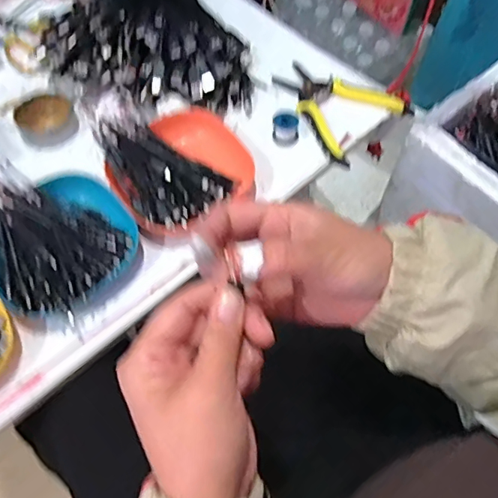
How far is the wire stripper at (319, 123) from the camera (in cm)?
57.5
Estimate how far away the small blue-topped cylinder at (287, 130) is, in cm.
54.9
